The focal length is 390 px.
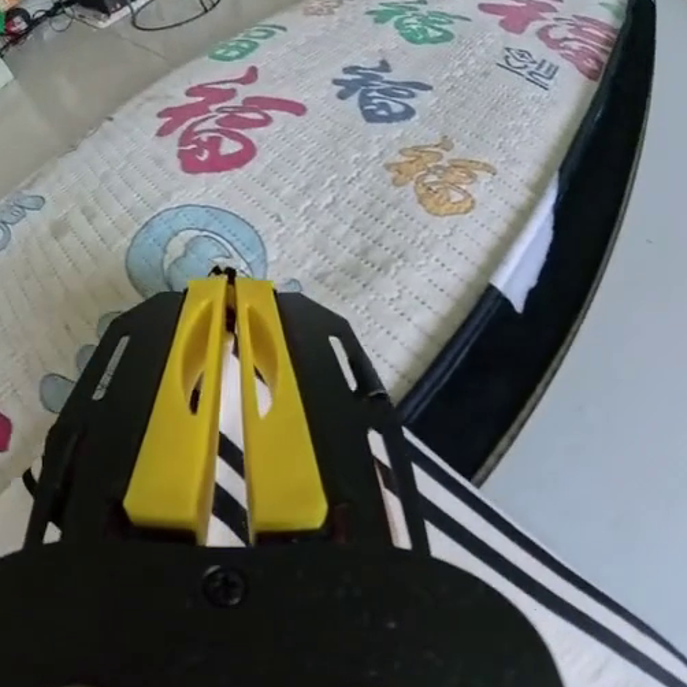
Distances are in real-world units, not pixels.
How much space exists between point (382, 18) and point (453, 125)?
24.4 cm

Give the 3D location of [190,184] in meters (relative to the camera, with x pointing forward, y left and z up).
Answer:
(0.313, 0.135, 0.146)

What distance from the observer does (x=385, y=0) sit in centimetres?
45.0

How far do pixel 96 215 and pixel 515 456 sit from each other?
1.301 ft

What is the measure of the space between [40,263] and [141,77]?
5.300 feet

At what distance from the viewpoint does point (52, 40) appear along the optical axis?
1.427 meters

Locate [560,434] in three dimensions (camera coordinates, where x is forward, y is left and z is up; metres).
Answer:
(0.256, -0.154, -0.065)

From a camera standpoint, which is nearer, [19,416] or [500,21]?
[19,416]

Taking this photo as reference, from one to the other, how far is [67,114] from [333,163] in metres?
1.726

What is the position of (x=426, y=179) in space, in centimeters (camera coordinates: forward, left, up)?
(32.1, -7.8, 13.7)

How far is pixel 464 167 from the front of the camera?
32.7 cm

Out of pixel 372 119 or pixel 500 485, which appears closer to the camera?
pixel 500 485

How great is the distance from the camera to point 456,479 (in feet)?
0.799

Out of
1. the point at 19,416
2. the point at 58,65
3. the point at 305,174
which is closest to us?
the point at 19,416

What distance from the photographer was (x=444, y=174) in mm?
323

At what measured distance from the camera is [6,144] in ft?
3.833

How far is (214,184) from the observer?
315 mm

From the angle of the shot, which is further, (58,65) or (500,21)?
(58,65)

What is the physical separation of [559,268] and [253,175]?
0.273 meters

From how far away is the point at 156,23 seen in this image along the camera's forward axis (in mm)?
1424

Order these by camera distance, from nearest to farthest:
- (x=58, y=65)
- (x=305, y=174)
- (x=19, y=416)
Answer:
(x=19, y=416) < (x=305, y=174) < (x=58, y=65)

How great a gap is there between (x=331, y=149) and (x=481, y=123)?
159mm

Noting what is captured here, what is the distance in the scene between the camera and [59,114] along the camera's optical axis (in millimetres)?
1220
